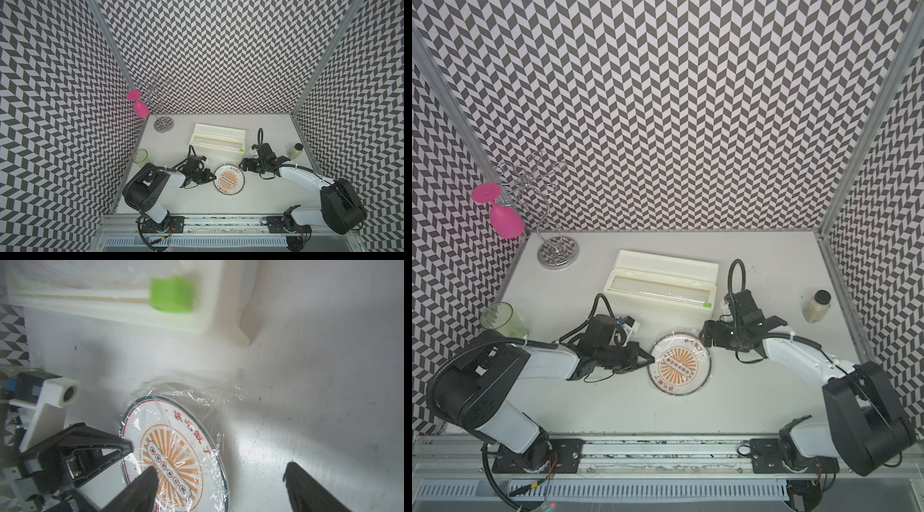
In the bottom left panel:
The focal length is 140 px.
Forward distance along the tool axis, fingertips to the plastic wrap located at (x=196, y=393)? 3.1 in
